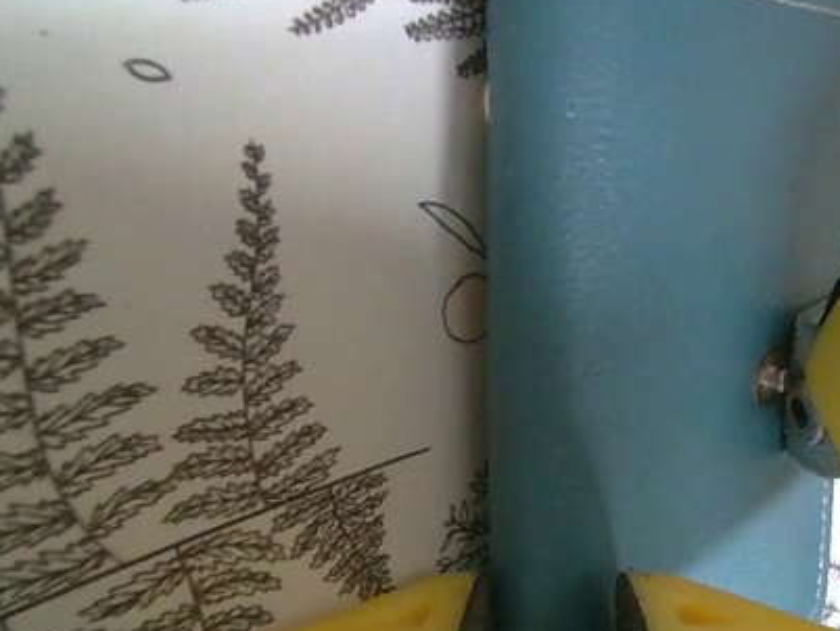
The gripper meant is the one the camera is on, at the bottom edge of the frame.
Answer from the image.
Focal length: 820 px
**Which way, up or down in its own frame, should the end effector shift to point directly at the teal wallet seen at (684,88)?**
up

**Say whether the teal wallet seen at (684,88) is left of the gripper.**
no

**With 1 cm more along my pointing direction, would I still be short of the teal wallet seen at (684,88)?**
yes

